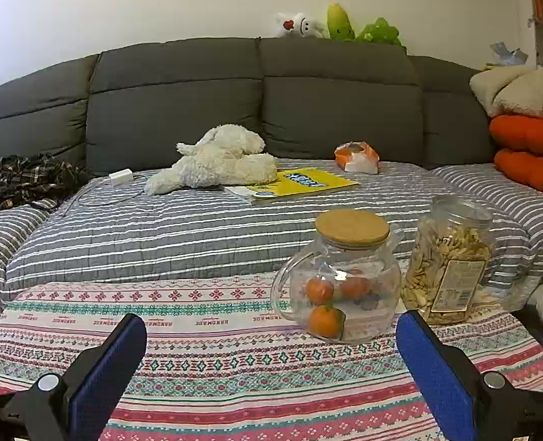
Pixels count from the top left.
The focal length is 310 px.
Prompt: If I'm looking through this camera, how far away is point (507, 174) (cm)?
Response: 83.0 centimeters.

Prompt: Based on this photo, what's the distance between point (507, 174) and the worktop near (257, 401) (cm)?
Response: 105.3 centimeters.

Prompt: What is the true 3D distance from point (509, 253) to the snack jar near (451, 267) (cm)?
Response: 38.7 centimeters.

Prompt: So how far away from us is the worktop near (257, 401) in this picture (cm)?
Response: 25.9 centimeters.

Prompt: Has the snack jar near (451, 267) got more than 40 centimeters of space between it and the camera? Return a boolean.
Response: False

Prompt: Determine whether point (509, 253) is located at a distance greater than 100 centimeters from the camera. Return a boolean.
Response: False

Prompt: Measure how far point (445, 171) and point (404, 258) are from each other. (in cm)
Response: 61.8 centimeters.

